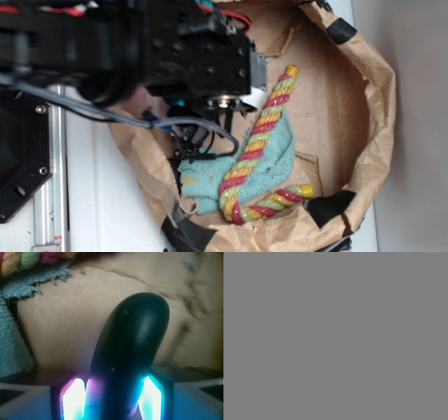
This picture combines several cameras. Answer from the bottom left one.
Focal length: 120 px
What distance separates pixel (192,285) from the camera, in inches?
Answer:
2.7 in from the camera.
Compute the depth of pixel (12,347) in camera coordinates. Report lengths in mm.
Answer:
The camera is 60 mm from pixel (12,347).
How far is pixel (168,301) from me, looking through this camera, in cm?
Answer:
The camera is 7.0 cm from pixel (168,301).
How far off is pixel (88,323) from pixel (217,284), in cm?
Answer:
About 9.0 cm, straight-line.
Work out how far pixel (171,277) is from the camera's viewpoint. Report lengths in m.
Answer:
Roughly 0.068 m.
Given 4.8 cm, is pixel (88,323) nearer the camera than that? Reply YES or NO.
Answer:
NO.
